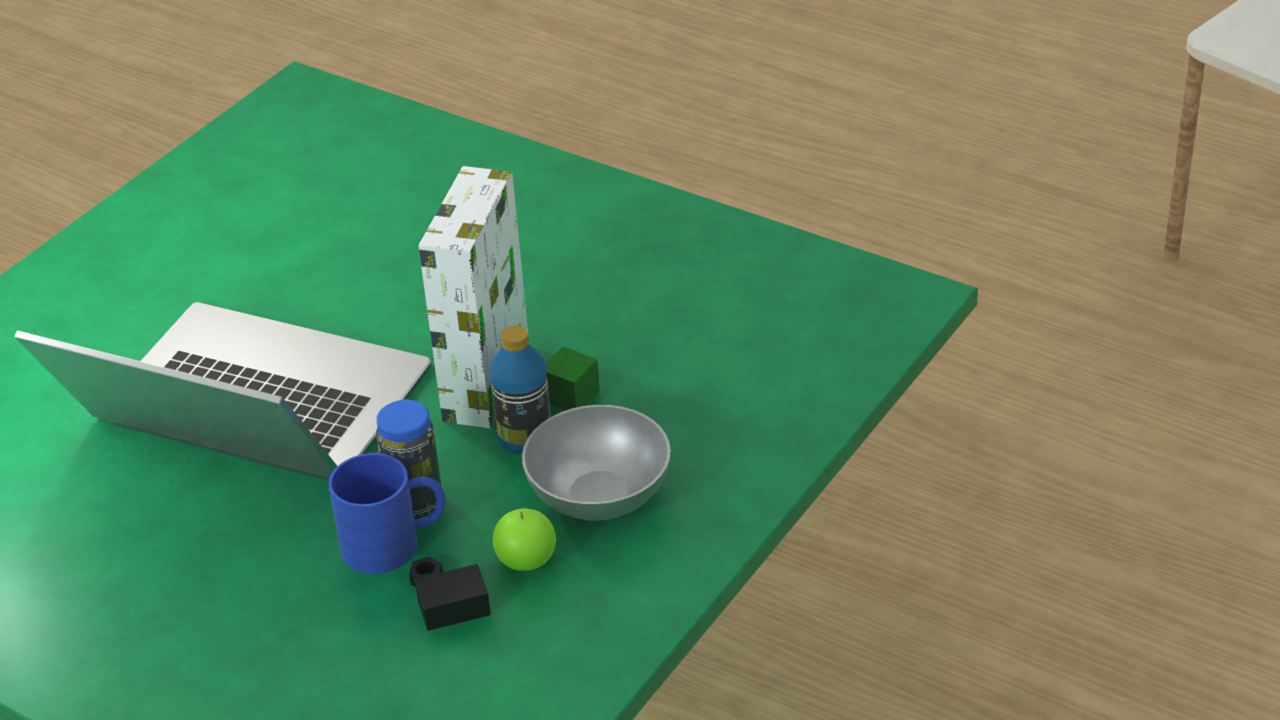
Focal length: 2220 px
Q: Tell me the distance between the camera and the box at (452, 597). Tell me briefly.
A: That's 231 cm.
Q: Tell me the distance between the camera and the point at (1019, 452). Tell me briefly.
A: That's 367 cm.
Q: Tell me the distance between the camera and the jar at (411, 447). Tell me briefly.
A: That's 238 cm.
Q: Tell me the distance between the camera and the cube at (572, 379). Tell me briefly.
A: That's 255 cm.
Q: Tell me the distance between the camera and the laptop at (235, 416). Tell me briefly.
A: That's 241 cm.
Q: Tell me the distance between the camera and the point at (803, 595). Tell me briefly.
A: That's 344 cm.
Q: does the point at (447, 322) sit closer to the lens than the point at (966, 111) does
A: Yes.
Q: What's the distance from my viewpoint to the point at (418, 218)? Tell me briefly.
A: About 289 cm.
